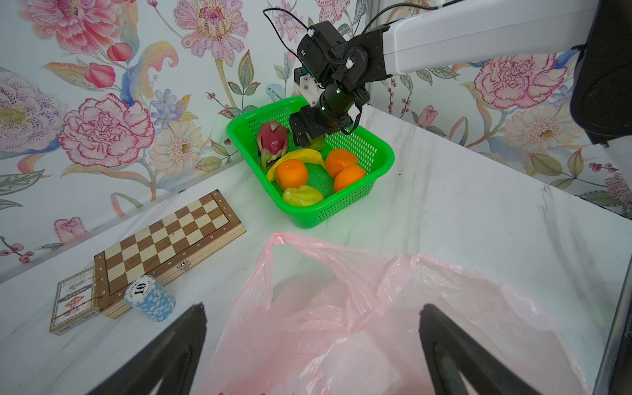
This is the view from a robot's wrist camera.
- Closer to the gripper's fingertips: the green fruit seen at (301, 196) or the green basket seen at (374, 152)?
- The green fruit.
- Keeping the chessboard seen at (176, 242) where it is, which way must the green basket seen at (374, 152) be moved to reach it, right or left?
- Left.
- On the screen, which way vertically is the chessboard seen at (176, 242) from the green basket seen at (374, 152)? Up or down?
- Down.
